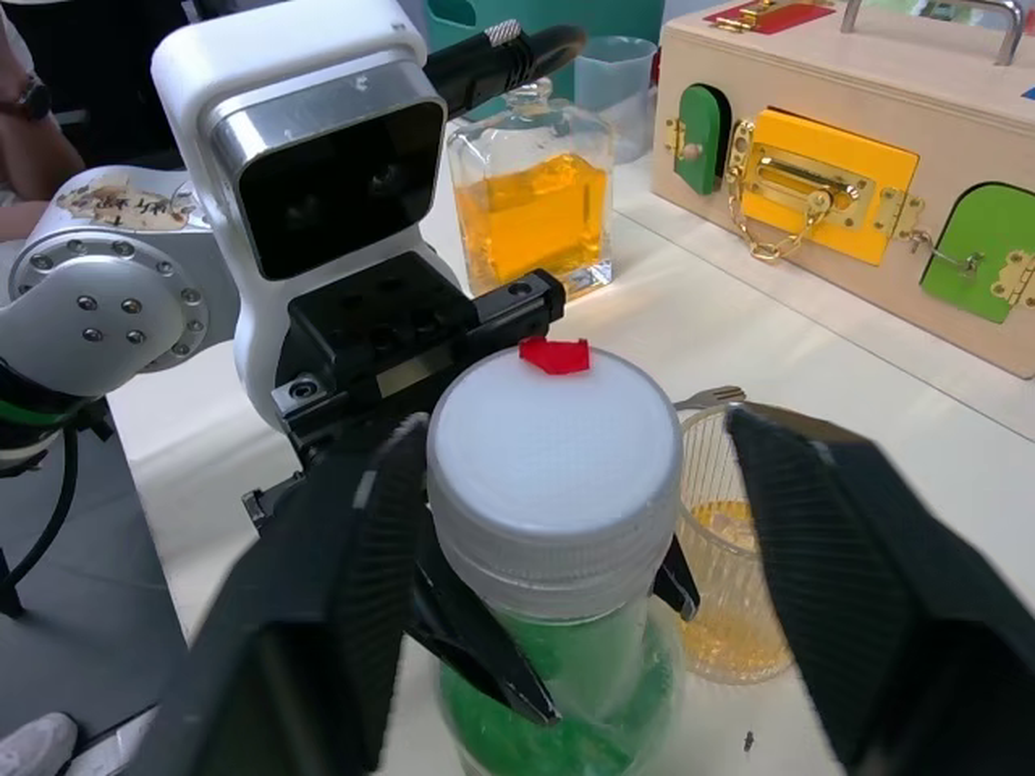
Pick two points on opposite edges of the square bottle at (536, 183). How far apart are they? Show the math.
Real span: about 9.8 cm
Edge pixels: (451, 181), (609, 186)
Span in pixels = sqrt((609 - 451)^2 + (186 - 181)^2) = 158 px
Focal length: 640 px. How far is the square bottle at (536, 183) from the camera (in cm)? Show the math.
Distance from the camera = focal length * real span / span in pixels = 640 * 9.8 / 158 = 39.7 cm
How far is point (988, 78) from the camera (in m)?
0.332
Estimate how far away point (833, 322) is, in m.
0.403
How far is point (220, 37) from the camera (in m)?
0.108
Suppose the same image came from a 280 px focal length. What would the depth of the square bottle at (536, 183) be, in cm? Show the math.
Distance from the camera = focal length * real span / span in pixels = 280 * 9.8 / 158 = 17.4 cm
